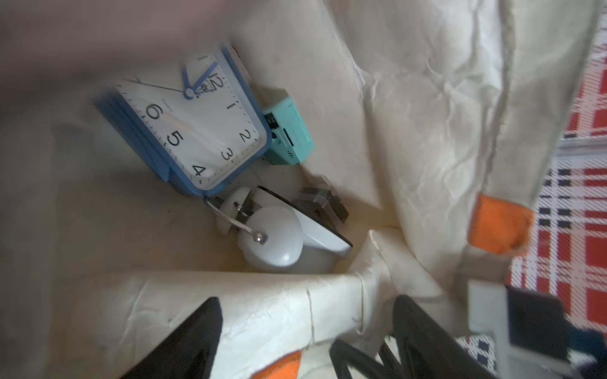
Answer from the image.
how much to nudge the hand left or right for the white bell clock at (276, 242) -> Left by 2.2 cm.
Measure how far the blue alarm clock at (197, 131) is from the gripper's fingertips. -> About 16.3 cm.
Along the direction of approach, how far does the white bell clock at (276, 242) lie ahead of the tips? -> About 5.8 cm.
